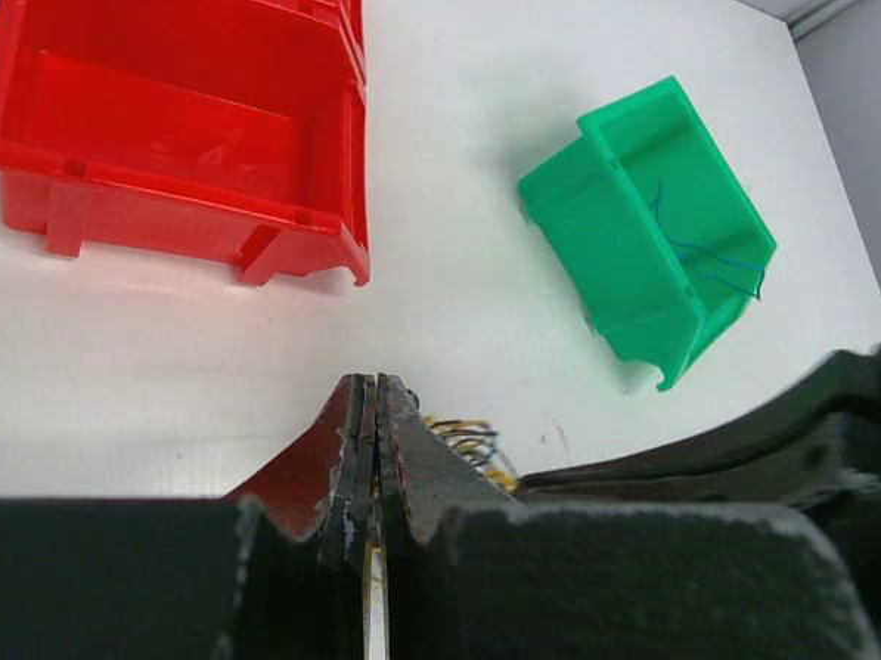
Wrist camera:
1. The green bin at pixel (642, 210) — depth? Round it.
about 38 cm
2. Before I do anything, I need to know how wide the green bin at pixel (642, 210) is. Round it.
about 13 cm
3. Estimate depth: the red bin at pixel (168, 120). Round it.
about 34 cm
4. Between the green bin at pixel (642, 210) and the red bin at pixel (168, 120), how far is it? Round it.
about 28 cm
